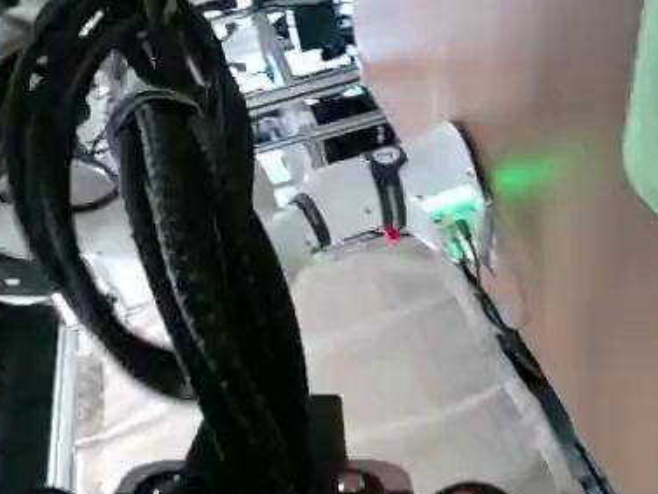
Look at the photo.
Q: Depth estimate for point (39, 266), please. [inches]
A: 5.9 inches
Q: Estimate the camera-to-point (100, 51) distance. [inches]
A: 5.9 inches
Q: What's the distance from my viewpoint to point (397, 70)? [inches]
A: 49.8 inches
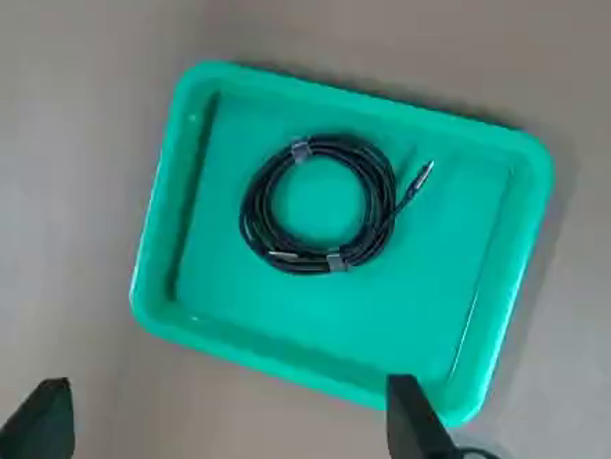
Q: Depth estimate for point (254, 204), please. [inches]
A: 19.3 inches
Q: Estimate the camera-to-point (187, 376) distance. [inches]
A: 21.3 inches
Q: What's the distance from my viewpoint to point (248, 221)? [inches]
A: 19.4 inches
